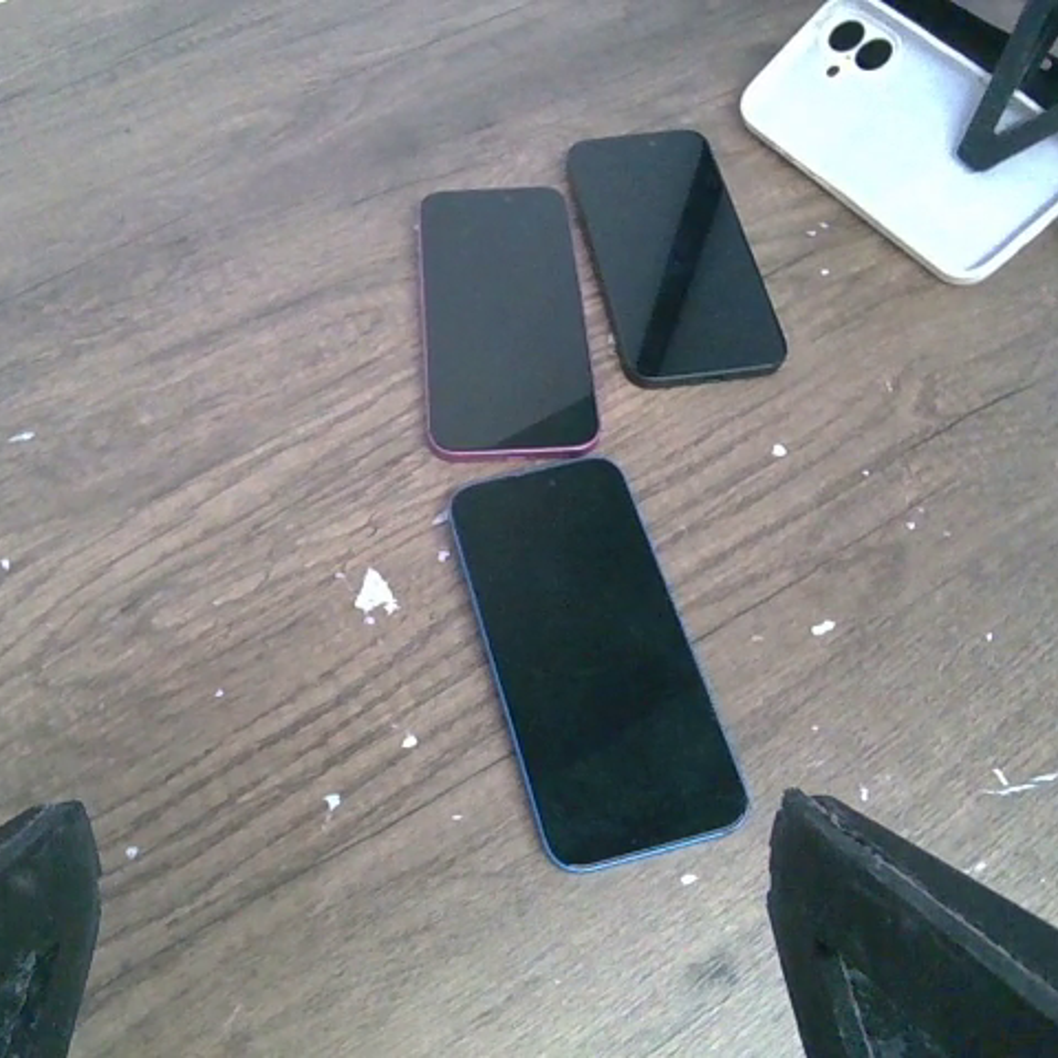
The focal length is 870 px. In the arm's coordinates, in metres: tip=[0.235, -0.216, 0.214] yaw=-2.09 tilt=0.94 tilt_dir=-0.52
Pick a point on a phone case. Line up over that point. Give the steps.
Phone case: at (871, 133)
Going straight down, the gripper lands at: (440, 953)
Offset right in the picture: about 0.215 m
Offset up in the picture: about 0.352 m
Picture right, in the arm's axes = (cos(yaw), sin(yaw)) = (cos(-2.09), sin(-2.09)) = (-0.496, -0.868)
Picture up, in the arm's axes = (-sin(yaw), cos(yaw)) = (0.868, -0.496)
Move = offset right * picture right + offset up * picture up = 0.215 * (-0.496, -0.868) + 0.352 * (0.868, -0.496) = (0.199, -0.361) m
Target = tip + move = (0.235, -0.216) + (0.199, -0.361) = (0.434, -0.577) m
Length of the move = sqrt(0.199^2 + (-0.361)^2) = 0.412 m
Lined up to begin with (within 0.02 m)? 0.412 >= 0.02, so no
